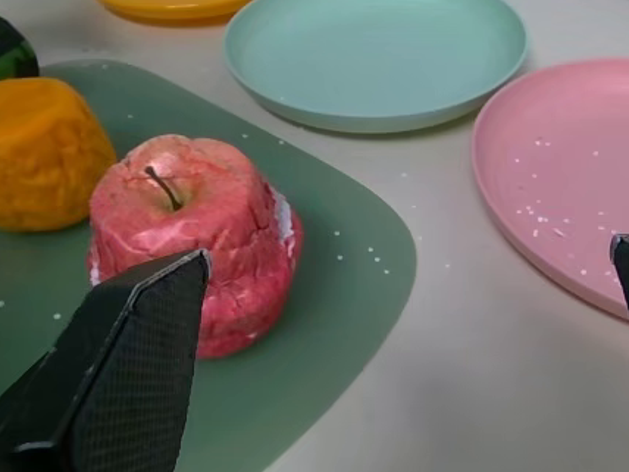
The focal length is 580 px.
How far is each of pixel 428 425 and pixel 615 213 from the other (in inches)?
5.46

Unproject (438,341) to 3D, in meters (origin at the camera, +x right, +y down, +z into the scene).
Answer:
(0.049, 0.041, 0.225)

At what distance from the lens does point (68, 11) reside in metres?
0.47

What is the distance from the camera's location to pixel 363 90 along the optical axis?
1.152 ft

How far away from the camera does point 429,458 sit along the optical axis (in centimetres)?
19.3

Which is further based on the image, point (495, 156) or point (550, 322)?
point (495, 156)

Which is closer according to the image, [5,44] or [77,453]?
[77,453]

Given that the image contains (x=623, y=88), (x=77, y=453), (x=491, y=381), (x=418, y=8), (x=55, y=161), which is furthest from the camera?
(x=418, y=8)

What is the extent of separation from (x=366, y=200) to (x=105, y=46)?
0.828 feet

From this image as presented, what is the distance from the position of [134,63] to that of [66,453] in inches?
15.00

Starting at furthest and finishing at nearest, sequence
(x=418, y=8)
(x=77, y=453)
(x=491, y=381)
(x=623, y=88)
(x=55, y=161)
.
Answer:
(x=418, y=8)
(x=623, y=88)
(x=55, y=161)
(x=491, y=381)
(x=77, y=453)

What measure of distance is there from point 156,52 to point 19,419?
38.9 cm

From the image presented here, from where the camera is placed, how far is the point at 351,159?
0.31 m

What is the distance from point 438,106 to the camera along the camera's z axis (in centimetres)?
30.9

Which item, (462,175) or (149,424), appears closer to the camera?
(149,424)

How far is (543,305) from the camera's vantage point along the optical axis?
232 millimetres

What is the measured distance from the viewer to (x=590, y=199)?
0.875 ft

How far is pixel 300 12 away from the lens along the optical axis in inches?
16.83

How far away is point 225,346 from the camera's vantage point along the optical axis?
0.694ft

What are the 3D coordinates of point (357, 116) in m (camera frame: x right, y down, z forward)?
(0.024, -0.064, 0.311)

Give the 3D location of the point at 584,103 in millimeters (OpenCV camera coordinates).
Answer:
(154, -76, 320)

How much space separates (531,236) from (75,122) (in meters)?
0.21

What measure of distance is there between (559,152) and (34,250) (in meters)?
0.26
